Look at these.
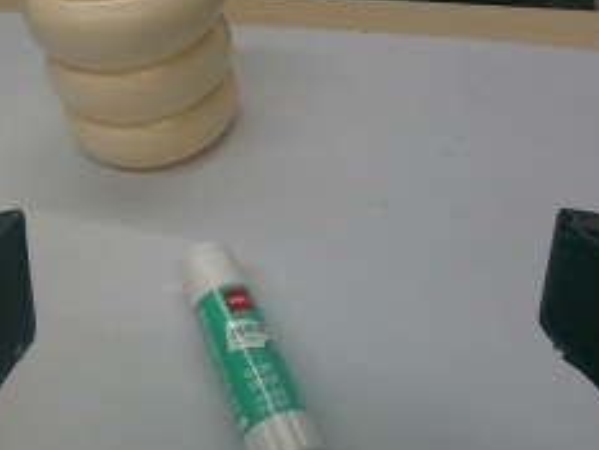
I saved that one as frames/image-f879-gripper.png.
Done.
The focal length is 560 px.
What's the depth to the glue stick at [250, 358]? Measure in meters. Around 0.198 metres
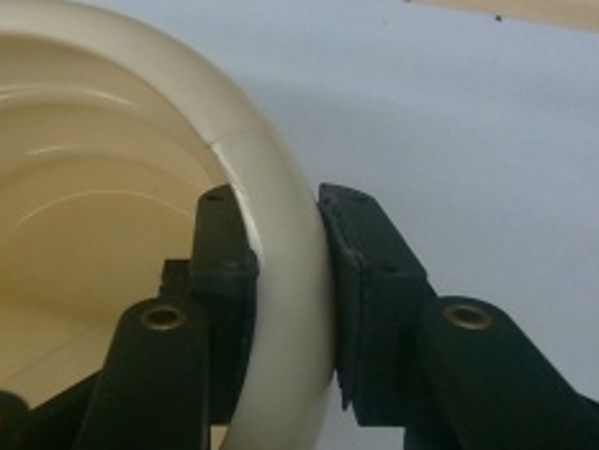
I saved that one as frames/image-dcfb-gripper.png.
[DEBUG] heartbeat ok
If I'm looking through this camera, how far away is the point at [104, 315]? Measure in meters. Around 0.154 metres
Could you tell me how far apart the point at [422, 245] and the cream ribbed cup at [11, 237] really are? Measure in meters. Around 0.125 metres
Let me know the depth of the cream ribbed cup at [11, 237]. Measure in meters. Around 0.144 metres
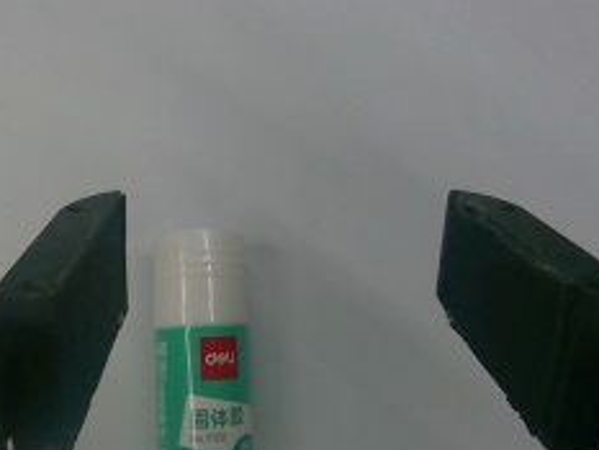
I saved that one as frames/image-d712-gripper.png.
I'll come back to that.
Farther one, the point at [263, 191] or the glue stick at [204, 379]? The point at [263, 191]
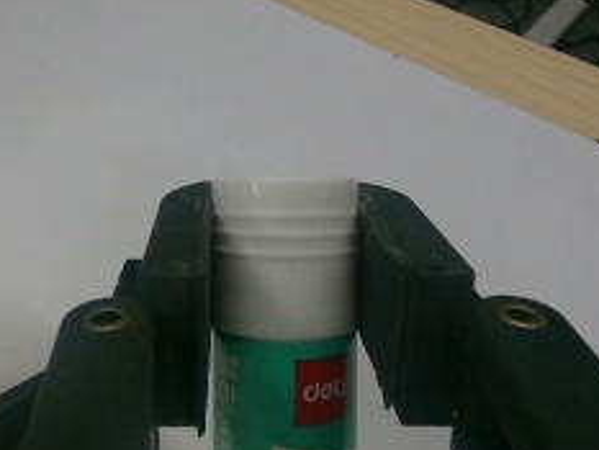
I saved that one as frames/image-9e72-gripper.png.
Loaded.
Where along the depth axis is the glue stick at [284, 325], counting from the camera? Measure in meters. Around 0.087 metres
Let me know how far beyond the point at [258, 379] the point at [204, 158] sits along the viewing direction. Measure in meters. Around 0.221 metres
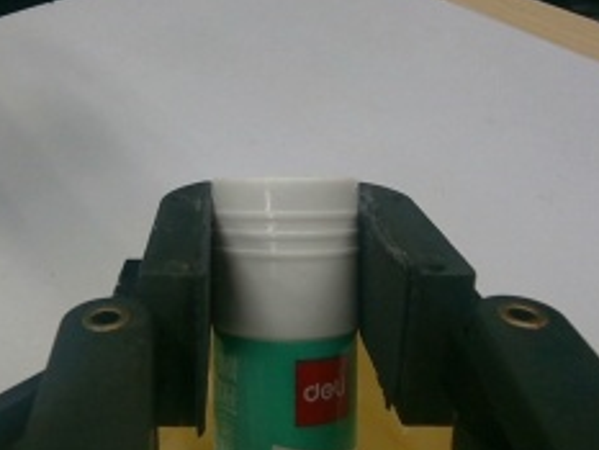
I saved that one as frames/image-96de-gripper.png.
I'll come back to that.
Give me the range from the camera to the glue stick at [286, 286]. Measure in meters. Around 0.088 metres
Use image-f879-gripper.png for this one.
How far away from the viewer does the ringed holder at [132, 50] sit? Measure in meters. Around 0.242 metres
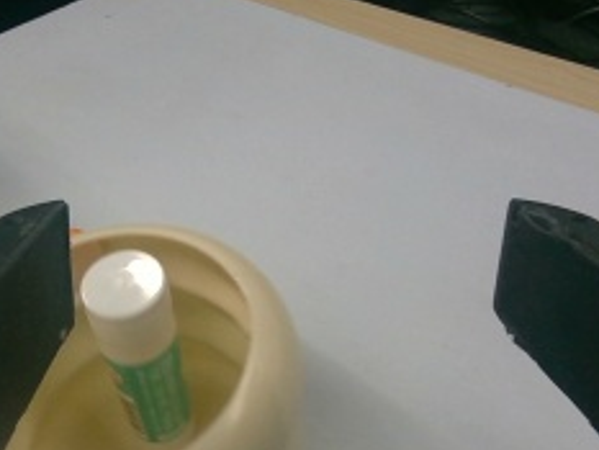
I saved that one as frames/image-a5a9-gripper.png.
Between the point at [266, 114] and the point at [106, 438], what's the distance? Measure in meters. Around 0.244 metres
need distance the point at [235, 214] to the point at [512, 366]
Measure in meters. Around 0.159 metres
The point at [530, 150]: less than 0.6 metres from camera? Yes
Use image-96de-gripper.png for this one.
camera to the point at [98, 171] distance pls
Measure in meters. Around 0.292 metres
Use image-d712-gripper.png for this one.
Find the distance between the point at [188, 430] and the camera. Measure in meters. Around 0.133 metres
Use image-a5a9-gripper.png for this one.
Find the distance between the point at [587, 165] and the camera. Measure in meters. Around 0.355 metres
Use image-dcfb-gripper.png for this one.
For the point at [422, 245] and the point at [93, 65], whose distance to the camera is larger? The point at [422, 245]
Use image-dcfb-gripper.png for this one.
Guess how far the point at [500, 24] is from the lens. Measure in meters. Around 0.209 metres
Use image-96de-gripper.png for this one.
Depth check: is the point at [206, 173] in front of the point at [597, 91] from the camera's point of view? Yes
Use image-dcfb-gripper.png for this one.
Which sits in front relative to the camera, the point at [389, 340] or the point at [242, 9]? The point at [389, 340]
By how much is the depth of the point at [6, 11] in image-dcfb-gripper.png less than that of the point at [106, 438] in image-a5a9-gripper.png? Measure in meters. 0.133 metres
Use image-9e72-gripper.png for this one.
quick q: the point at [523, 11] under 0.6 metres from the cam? No
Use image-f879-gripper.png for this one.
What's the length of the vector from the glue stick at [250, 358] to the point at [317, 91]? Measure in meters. Around 0.202 metres
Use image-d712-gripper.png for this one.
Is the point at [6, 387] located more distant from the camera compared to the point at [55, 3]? No
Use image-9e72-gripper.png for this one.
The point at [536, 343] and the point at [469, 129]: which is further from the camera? The point at [469, 129]
